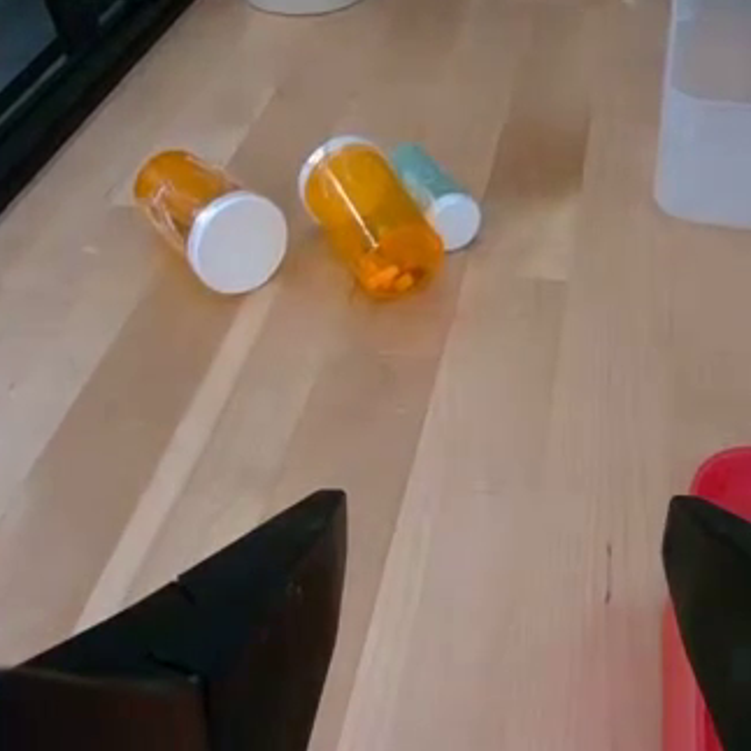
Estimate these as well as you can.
Taken left-right from the claw, the white cap @ (235, 240) is located 10.0 cm left.
Looking down the gripper's axis, the fingertips are behind the translucent orange medicine bottle @ (366, 210) by 24.2 cm.
The translucent orange medicine bottle @ (366, 210) lies to the gripper's left.
To be level with the white cap @ (235, 240), the gripper must still advance 23.2 cm.
